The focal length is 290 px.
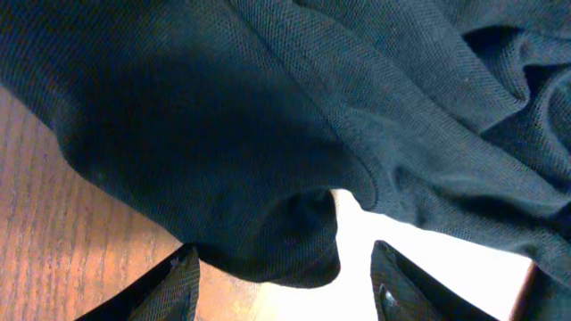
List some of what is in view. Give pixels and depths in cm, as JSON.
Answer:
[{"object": "shirt", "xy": [268, 107], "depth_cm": 9.3}]

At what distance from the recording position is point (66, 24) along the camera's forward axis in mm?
75

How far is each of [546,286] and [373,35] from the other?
0.417ft

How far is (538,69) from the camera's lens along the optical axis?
9.7cm

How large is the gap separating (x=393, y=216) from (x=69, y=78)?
0.12m

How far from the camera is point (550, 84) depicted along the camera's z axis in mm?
94

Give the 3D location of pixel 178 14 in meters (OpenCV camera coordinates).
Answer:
(-0.027, -0.038, 0.076)

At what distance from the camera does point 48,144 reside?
10.5 centimetres

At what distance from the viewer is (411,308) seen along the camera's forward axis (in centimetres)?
6.2

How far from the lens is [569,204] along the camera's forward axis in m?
0.10

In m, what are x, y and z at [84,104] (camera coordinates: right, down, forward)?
(-0.059, -0.016, 0.086)

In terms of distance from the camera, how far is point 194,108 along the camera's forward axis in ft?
0.30

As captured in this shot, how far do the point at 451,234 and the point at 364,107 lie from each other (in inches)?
2.54

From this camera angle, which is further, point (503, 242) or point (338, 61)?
point (503, 242)

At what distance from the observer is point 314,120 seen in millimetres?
97

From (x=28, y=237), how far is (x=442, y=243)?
0.16 metres

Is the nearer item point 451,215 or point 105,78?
point 105,78
